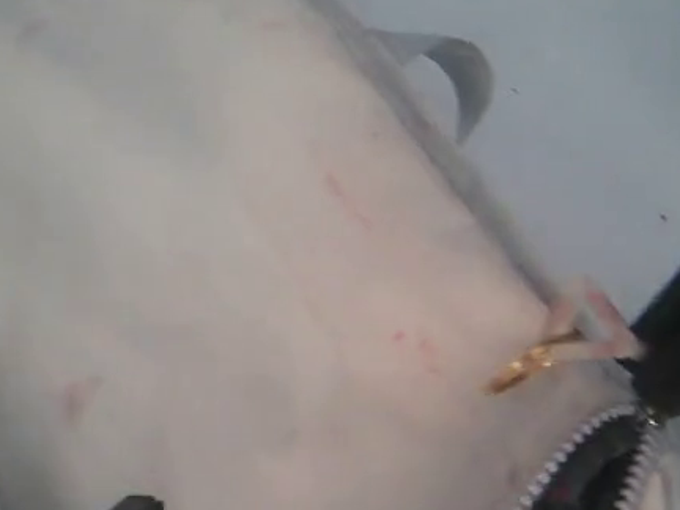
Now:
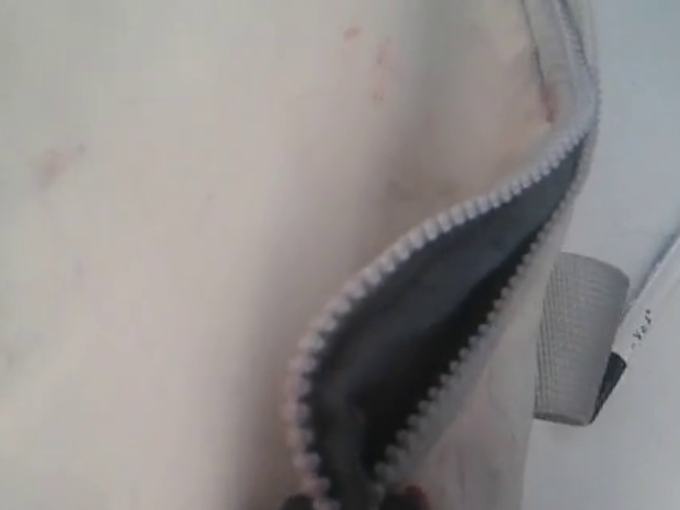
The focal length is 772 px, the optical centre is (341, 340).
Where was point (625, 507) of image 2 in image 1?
out of view
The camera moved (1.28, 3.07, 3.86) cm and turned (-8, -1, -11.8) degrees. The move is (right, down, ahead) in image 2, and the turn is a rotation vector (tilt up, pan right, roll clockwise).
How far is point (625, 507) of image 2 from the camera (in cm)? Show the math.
Same point in image 1: out of view, so can't triangulate
Estimated depth: about 34.2 cm
